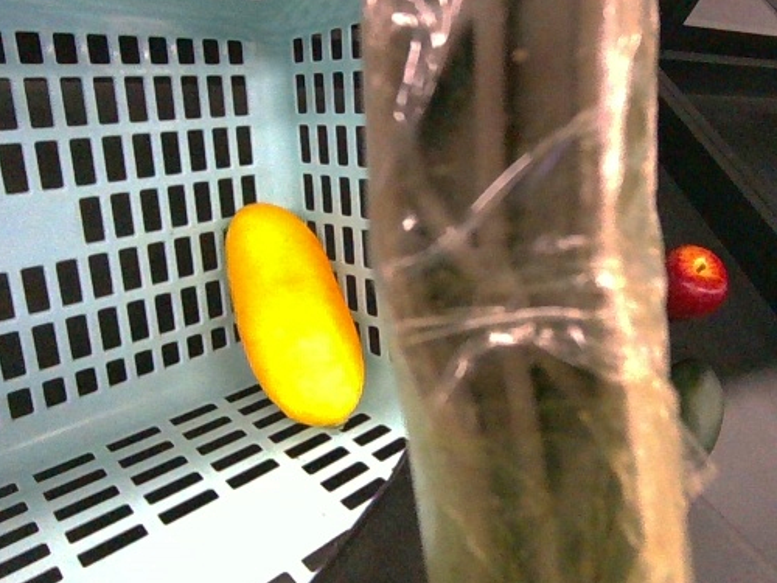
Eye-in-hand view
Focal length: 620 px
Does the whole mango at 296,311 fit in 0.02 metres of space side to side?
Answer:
Nope
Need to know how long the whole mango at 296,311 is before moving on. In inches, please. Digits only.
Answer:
4.9
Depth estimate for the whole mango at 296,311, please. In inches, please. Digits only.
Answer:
12.2
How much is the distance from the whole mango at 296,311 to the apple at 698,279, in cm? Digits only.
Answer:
50.1
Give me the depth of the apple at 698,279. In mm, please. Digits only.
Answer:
673
